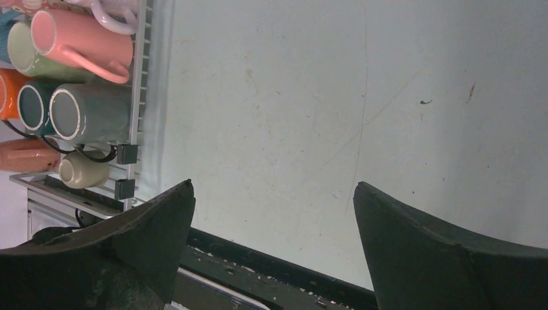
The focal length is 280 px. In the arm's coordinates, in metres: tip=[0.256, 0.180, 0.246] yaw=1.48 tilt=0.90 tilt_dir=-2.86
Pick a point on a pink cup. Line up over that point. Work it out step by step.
Pink cup: pixel (73, 40)
Going straight down, the gripper lands at: (349, 156)
Offset right in the image ≈ -0.340 m
Offset up in the image ≈ 0.152 m
Image right, in the arm's axes = (cos(yaw), sin(yaw)) = (cos(1.48), sin(1.48)) = (0.091, 0.996)
Image up, in the arm's axes = (-sin(yaw), cos(yaw)) = (-0.996, 0.091)
Move = offset right × image right + offset up × image up = -0.340 × (0.091, 0.996) + 0.152 × (-0.996, 0.091) = (-0.182, -0.325) m
Goal = tip + move = (0.256, 0.180) + (-0.182, -0.325) = (0.074, -0.145) m
Length of the move = √((-0.182)² + (-0.325)²) = 0.372 m
Lined up already (within 0.02 m)? 0.372 ≥ 0.02, so no
